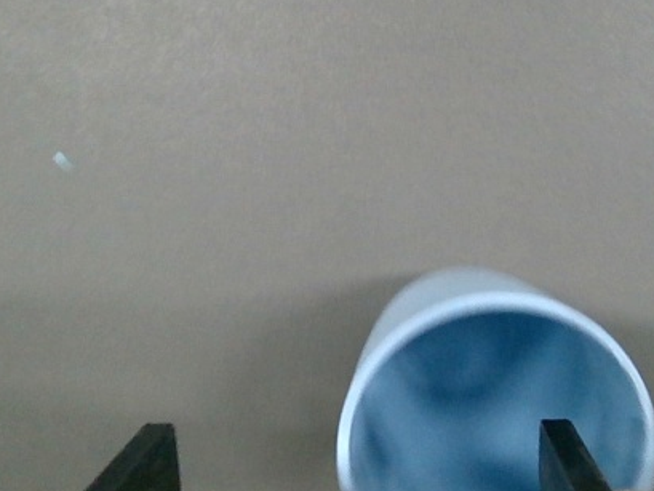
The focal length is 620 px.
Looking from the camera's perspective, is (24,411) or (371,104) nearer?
(371,104)

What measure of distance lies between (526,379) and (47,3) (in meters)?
0.236

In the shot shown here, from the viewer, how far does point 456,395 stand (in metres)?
0.244

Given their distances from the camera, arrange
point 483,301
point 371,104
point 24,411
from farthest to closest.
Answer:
1. point 24,411
2. point 371,104
3. point 483,301

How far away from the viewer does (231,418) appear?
0.874ft

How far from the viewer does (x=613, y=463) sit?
0.178 meters

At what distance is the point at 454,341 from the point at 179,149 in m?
0.134

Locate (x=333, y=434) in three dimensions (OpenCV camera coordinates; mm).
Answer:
(3, 79, 264)

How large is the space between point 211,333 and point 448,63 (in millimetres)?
146

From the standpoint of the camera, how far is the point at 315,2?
242mm

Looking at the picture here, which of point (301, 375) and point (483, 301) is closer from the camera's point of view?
point (483, 301)

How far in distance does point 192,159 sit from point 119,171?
0.030 m

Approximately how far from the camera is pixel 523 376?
0.766ft

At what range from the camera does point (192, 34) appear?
248 mm

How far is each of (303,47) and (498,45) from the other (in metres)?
0.077

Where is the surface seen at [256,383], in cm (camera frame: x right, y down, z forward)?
(-2.8, 5.7, 26.4)

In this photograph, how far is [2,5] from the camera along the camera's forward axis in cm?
25.3

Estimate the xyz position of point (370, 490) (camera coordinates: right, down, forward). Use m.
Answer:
(0.013, 0.072, 0.183)

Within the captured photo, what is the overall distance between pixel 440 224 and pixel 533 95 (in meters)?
0.064

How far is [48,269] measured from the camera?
26.5cm

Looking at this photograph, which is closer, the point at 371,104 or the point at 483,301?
the point at 483,301

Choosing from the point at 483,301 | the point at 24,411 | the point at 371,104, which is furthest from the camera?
the point at 24,411

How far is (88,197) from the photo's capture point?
260 mm
